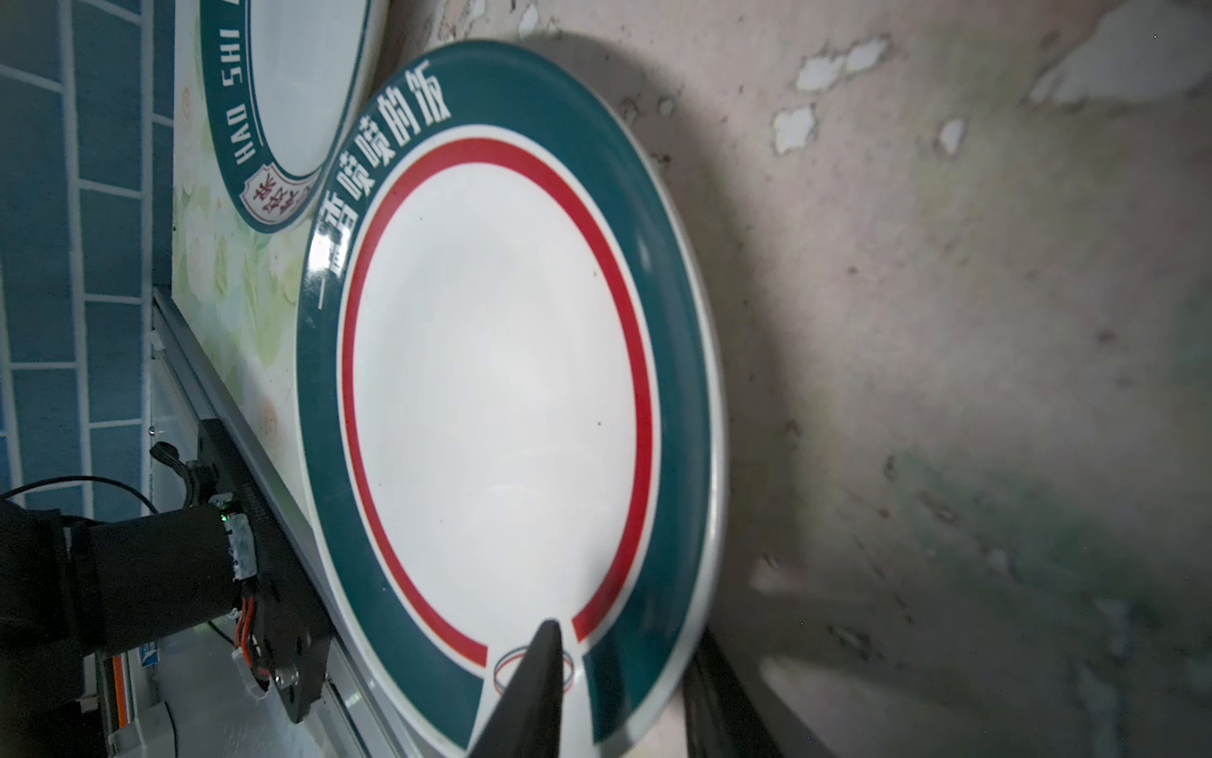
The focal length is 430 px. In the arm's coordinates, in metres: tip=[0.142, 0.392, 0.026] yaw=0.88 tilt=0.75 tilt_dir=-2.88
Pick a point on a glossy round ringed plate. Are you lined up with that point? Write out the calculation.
Glossy round ringed plate: pixel (511, 398)
Where the gripper would land if it went straight down: (611, 639)
Offset right in the picture ~ -0.037 m
Offset up in the picture ~ 0.048 m
Picture right, in the arm's axes = (cos(yaw), sin(yaw)) = (cos(0.88), sin(0.88)) = (0.637, 0.771)
Picture up, in the arm's axes = (-sin(yaw), cos(yaw)) = (-0.771, 0.637)
Move = offset right * picture right + offset up * picture up = -0.037 * (0.637, 0.771) + 0.048 * (-0.771, 0.637) = (-0.061, 0.002) m
New position = tip + move = (0.142, 0.392) + (-0.061, 0.002) = (0.081, 0.394) m
Length of the move = sqrt((-0.061)**2 + 0.002**2) = 0.061 m
Lined up (within 0.02 m)? 0.061 >= 0.02, so no
